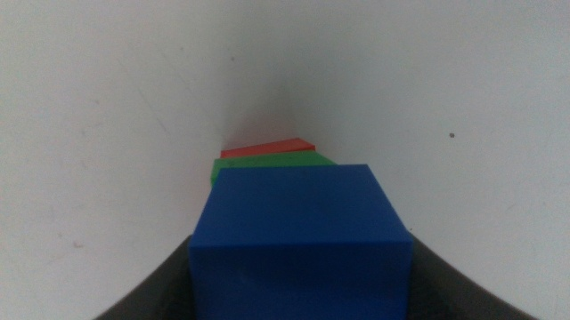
Prompt: Need to know the nearer one: pixel [263, 249] or pixel [458, 223].
Response: pixel [263, 249]

Prompt: Need depth of pixel [417, 84] from the camera. Report lengths in inches. Digits only.
Response: 10.0

Prompt: Which one is less deep in the scene, pixel [370, 279] or pixel [264, 142]?
Response: pixel [370, 279]

Prompt: is pixel [174, 180] further away than 20in from cam
Answer yes or no.
Response: no

Prompt: What's the distance from my viewpoint to pixel [159, 118] in inches? Digits only.
Response: 9.5

Prompt: What is the Euclidean distance between pixel [159, 118] and pixel [264, 142] in inches? Digits only.
Response: 2.5

